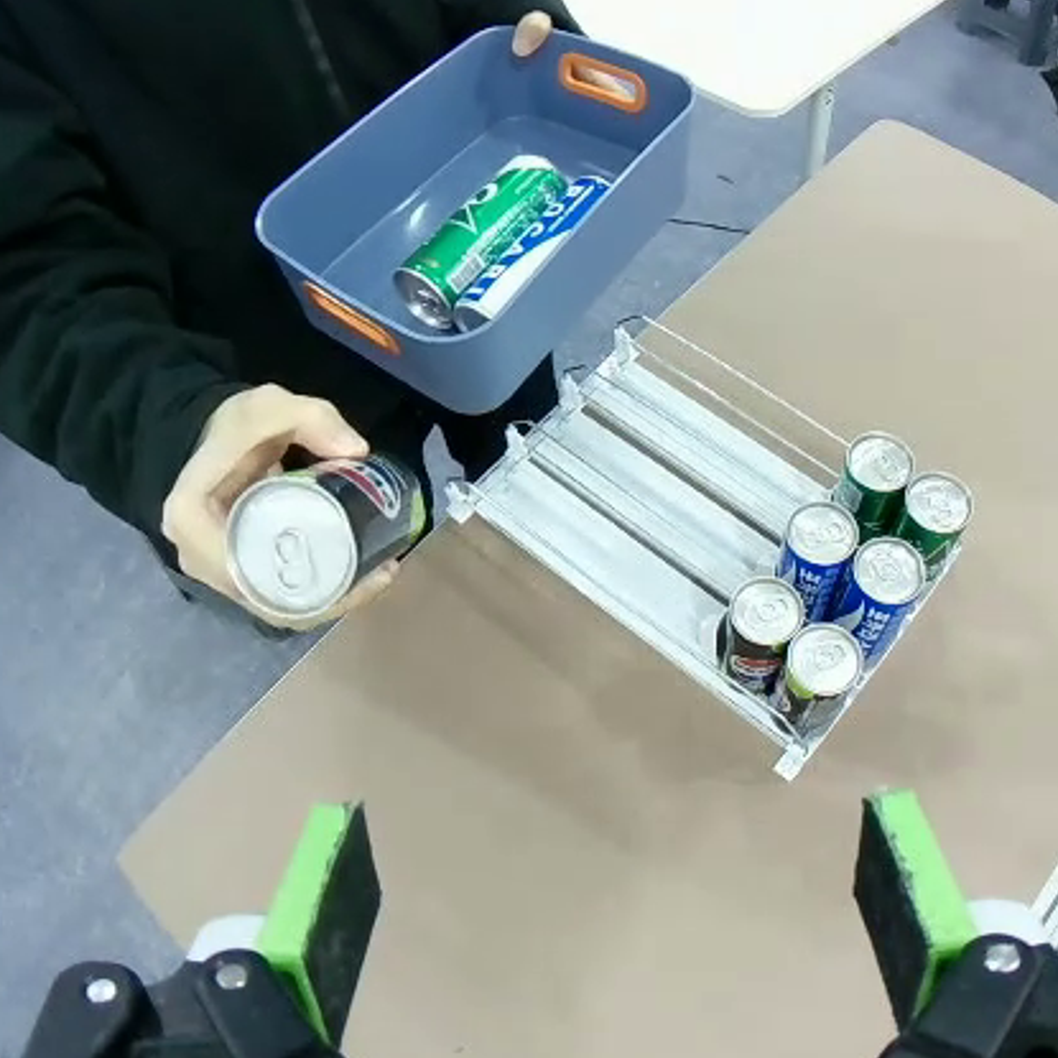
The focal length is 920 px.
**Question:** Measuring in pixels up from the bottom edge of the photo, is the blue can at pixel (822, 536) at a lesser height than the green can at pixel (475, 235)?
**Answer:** yes

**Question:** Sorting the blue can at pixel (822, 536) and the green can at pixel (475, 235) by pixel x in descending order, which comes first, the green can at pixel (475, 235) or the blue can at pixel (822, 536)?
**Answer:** the blue can

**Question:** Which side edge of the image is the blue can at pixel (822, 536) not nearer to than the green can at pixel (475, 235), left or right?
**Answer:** left

